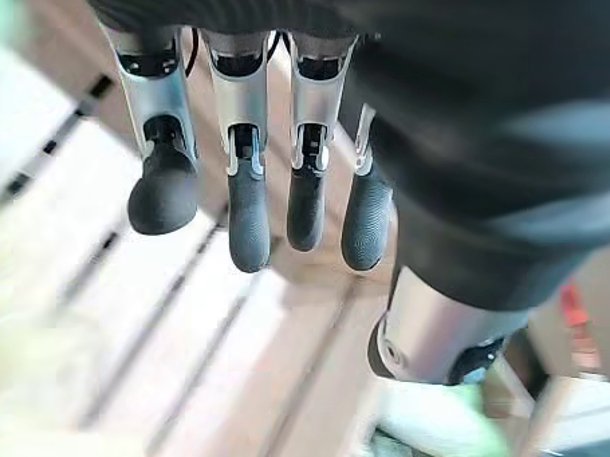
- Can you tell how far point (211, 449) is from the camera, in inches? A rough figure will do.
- About 16 in.
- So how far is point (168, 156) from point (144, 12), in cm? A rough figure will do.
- Best guess: 4 cm.
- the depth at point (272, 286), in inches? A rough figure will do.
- Close to 17 in.
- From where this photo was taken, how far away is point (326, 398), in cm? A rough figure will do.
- Maybe 39 cm.
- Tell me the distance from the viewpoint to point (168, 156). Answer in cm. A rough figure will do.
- 11 cm.
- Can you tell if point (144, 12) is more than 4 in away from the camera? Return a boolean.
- false
